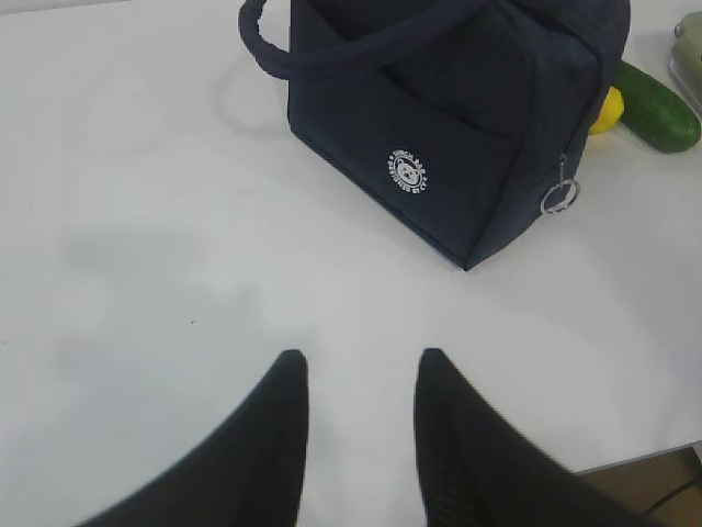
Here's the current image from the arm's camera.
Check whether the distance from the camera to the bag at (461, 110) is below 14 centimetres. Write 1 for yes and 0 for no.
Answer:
0
